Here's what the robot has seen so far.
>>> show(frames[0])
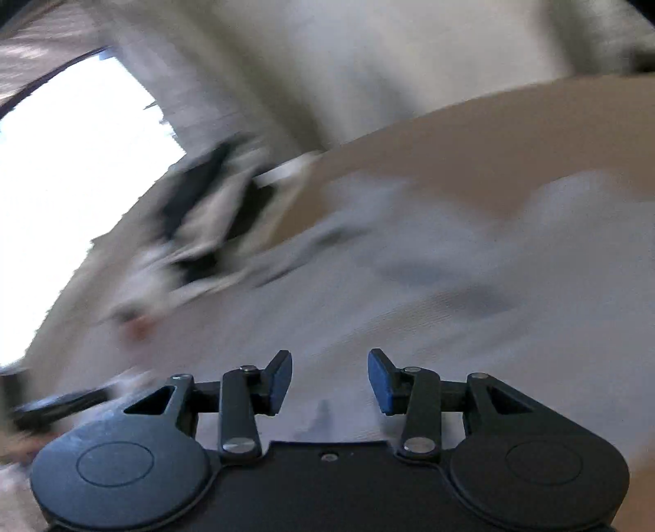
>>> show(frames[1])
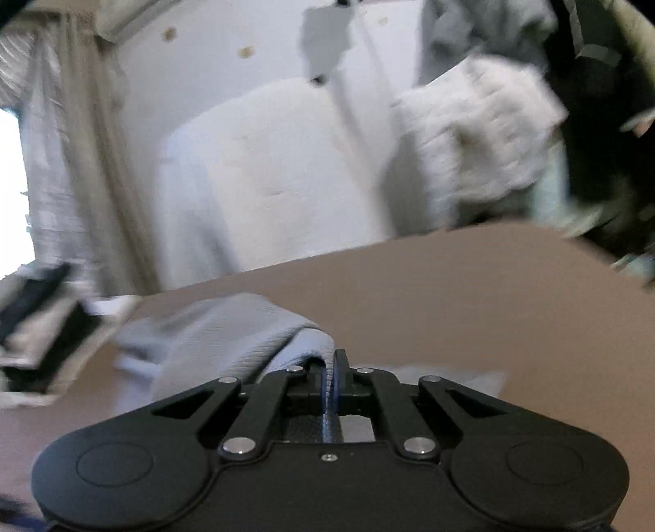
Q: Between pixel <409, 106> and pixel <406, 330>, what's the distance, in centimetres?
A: 78.1
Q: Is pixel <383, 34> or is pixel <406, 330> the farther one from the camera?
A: pixel <383, 34>
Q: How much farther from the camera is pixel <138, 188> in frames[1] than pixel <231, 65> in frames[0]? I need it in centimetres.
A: 19.3
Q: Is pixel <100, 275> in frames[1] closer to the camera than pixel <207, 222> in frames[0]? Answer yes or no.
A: No
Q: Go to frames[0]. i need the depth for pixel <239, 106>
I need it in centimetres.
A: 116.7
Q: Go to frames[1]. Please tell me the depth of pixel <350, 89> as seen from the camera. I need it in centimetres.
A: 97.8
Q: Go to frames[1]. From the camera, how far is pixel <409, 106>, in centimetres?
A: 81.2
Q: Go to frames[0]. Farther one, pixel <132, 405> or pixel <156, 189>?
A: pixel <156, 189>
